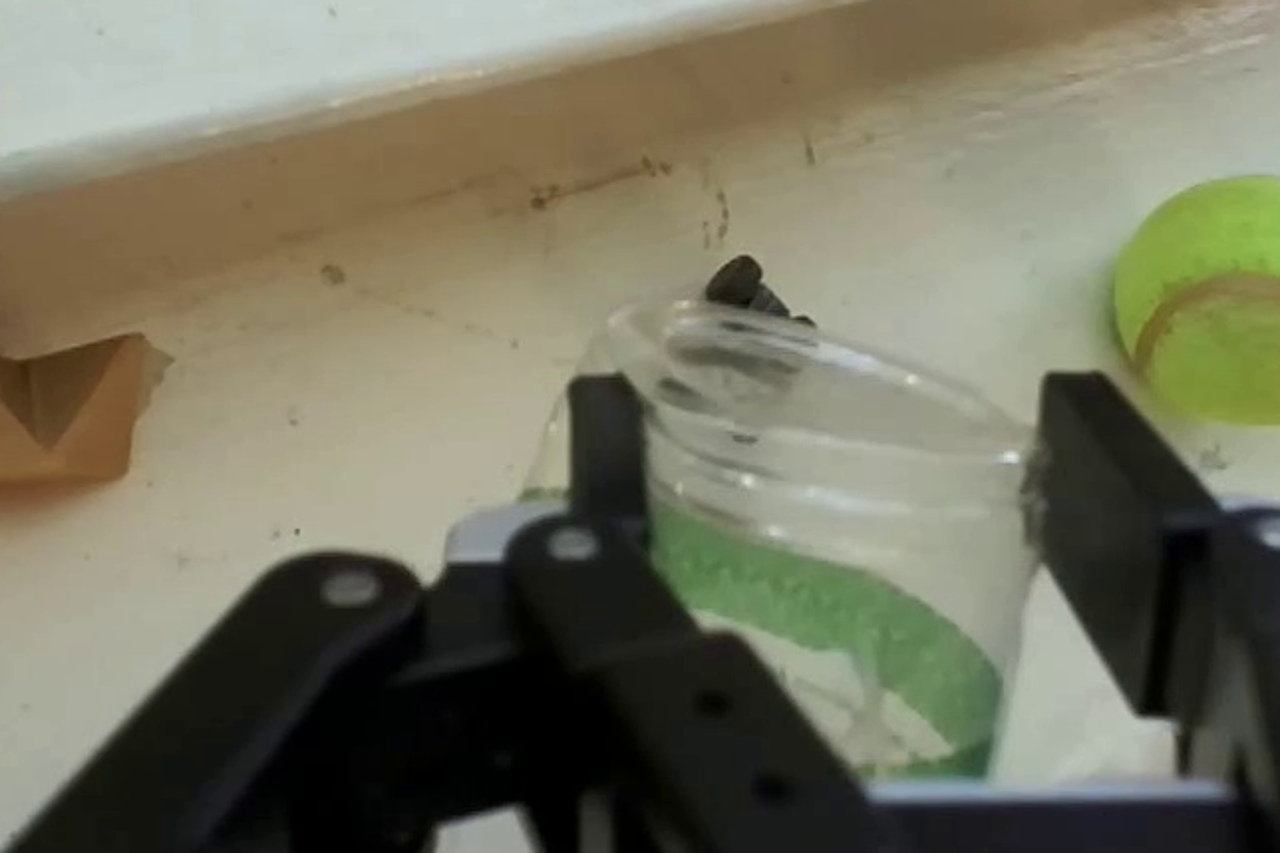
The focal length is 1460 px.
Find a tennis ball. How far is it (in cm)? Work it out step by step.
Position in the image: (1251, 271)
Edge pixels: (1252, 177), (1252, 424)
Apparent span = 424 − 177 = 247 px
True span ≈ 6.0 cm
Depth = focal length × true span ÷ apparent span = 1460 × 6.0 ÷ 247 = 35.5 cm
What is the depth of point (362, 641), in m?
0.11
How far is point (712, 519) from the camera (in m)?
0.16
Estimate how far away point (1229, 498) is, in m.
0.39
